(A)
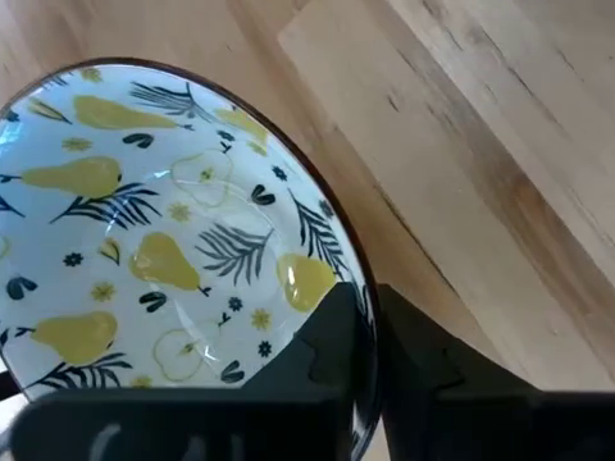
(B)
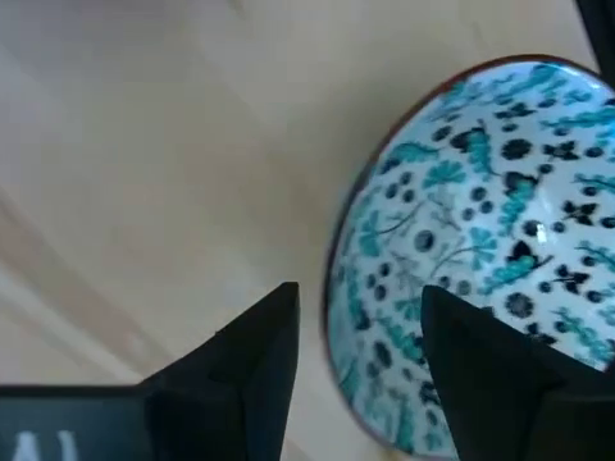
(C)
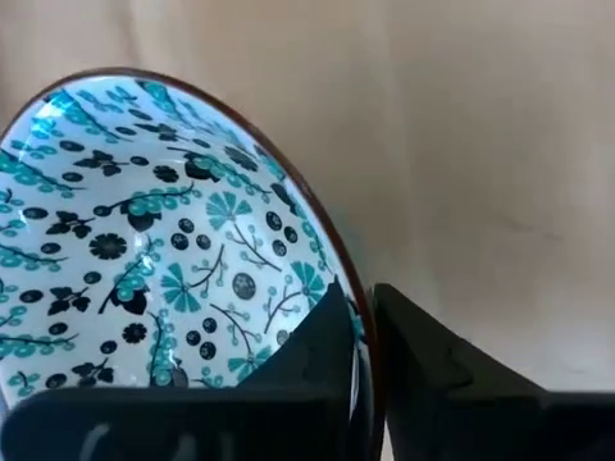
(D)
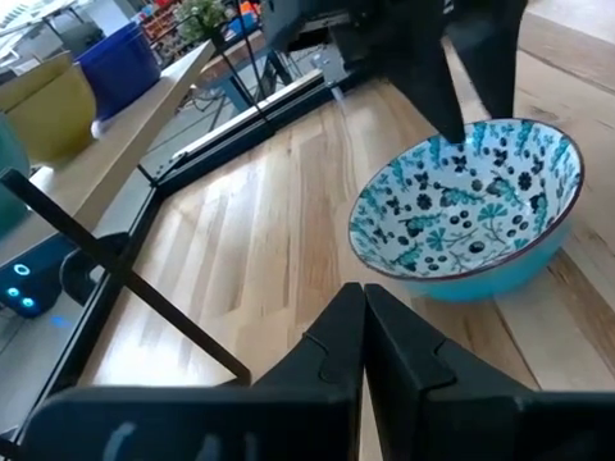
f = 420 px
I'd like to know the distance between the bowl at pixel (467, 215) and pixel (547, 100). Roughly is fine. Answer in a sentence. Between the bowl at pixel (467, 215) and pixel (547, 100), the distance is 151 mm.
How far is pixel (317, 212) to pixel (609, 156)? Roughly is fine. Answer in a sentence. The vector from pixel (317, 212) to pixel (609, 156) has a length of 227 mm.
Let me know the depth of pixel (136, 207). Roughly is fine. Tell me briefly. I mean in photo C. Measured from the camera, pixel (136, 207) is 142 mm away.
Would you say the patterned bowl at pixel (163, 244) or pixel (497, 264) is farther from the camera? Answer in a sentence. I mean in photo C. Comparing the patterned bowl at pixel (163, 244) with pixel (497, 264), the object at greater depth is the patterned bowl at pixel (163, 244).
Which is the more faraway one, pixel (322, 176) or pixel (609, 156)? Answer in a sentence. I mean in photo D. Checking pixel (322, 176) against pixel (609, 156), the farther from the camera turns out to be pixel (322, 176).
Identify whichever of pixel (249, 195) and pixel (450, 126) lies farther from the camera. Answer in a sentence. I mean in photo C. Looking at pixel (249, 195) and pixel (450, 126), the one further back is pixel (249, 195).
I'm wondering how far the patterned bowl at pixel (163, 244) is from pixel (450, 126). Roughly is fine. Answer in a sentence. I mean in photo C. Pixel (450, 126) and the patterned bowl at pixel (163, 244) are 101 mm apart.
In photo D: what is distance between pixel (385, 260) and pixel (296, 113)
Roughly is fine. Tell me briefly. The 3D distance between pixel (385, 260) and pixel (296, 113) comes to 413 mm.
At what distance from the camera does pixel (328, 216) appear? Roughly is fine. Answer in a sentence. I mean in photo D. Relative to the camera, pixel (328, 216) sits at a depth of 367 mm.
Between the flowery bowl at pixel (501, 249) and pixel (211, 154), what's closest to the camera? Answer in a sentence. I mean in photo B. For the flowery bowl at pixel (501, 249) versus pixel (211, 154), closer to the camera is pixel (211, 154).
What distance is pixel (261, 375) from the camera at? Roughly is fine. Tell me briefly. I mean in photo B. Pixel (261, 375) has a depth from the camera of 65 mm.
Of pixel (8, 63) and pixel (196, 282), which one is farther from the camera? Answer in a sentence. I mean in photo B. Of pixel (196, 282) and pixel (8, 63), the one sitting further away is pixel (196, 282).
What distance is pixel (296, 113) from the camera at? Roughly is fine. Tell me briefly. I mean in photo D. From the lens, pixel (296, 113) is about 593 mm away.
